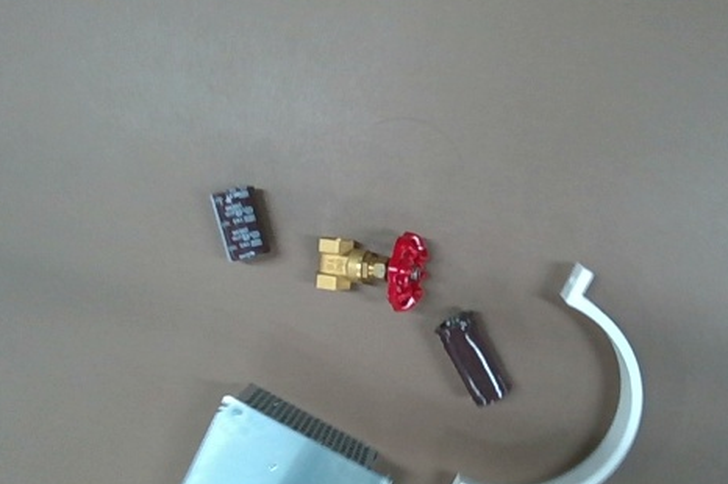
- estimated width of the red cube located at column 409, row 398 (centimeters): not in view
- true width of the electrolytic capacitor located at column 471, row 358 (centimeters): 3.0
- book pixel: not visible
